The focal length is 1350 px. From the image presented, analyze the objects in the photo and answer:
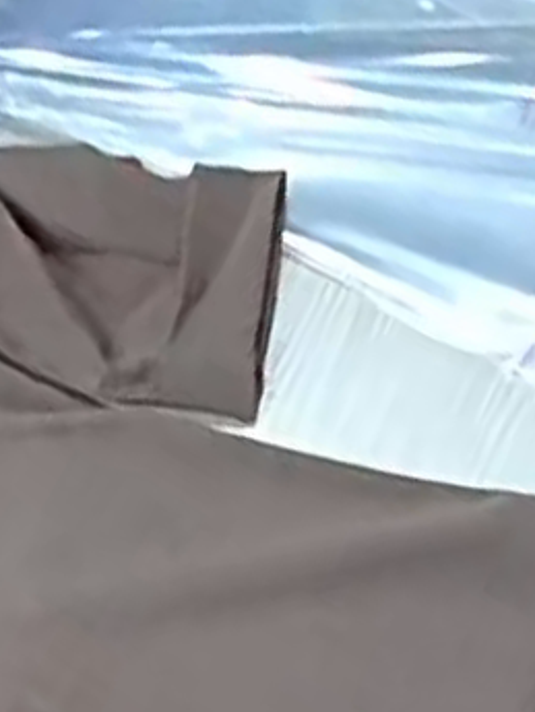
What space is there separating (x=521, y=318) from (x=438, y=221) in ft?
0.246

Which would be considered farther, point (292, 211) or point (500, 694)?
point (292, 211)

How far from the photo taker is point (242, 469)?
0.561m

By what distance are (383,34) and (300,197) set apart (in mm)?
140

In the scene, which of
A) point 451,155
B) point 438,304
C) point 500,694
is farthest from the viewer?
point 451,155

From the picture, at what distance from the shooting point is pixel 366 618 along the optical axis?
0.530 m

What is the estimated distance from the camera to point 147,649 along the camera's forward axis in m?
0.524

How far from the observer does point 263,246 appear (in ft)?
2.165

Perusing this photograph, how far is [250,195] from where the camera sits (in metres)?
0.672

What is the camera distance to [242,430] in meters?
0.595

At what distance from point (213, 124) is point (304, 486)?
23.7 centimetres

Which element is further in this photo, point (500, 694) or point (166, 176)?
point (166, 176)

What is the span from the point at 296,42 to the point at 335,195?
4.43 inches

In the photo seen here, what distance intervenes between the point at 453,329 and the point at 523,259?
0.064 meters

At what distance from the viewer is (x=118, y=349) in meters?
0.604

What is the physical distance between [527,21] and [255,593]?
15.19 inches

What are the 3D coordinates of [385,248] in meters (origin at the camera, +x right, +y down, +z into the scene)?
(0.057, -0.052, 0.659)

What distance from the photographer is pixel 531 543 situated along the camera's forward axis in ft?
1.761

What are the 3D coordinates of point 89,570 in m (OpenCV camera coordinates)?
(-0.070, 0.084, 0.536)

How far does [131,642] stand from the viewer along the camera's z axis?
0.526m

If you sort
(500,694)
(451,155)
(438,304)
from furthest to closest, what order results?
(451,155) > (438,304) > (500,694)

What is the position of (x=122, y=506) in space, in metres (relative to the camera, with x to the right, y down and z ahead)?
(-0.058, 0.060, 0.547)
